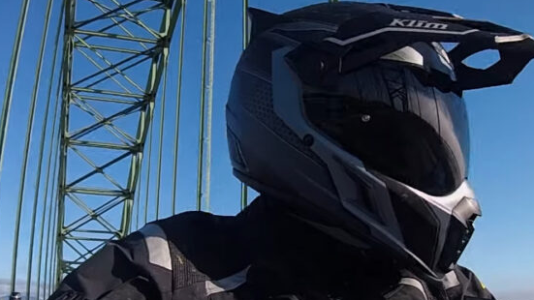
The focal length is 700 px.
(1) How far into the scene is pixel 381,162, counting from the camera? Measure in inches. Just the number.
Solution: 33.0
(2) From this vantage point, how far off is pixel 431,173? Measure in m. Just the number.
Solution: 0.848
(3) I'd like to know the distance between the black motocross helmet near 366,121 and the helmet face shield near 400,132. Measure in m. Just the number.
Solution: 0.042
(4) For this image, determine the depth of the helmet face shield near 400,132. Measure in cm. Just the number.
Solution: 83.6
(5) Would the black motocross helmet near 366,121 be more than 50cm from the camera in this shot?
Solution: Yes.
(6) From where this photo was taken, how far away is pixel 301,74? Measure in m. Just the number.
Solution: 0.884
